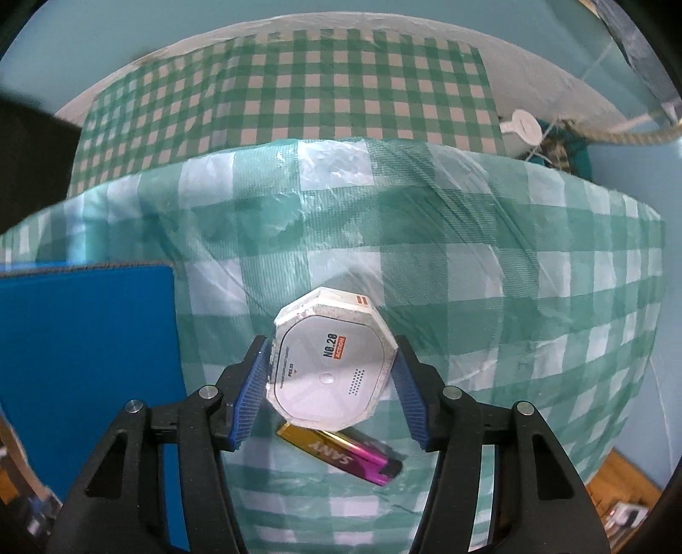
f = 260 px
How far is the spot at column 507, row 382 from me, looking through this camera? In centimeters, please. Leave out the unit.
12.7
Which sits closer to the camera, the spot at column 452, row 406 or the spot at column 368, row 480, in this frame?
spot at column 452, row 406
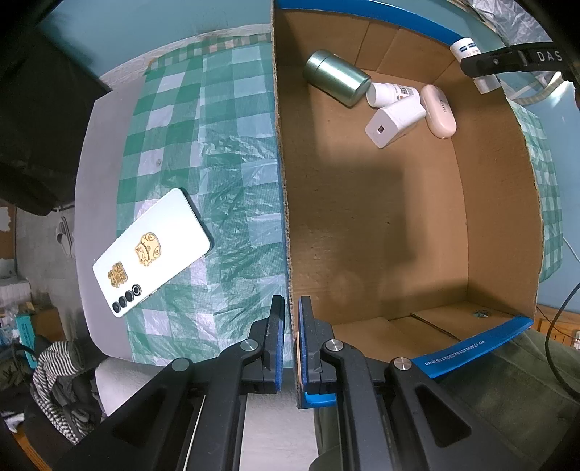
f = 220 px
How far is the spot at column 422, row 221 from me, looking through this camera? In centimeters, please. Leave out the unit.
20.6
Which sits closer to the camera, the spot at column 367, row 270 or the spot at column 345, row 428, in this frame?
spot at column 345, row 428
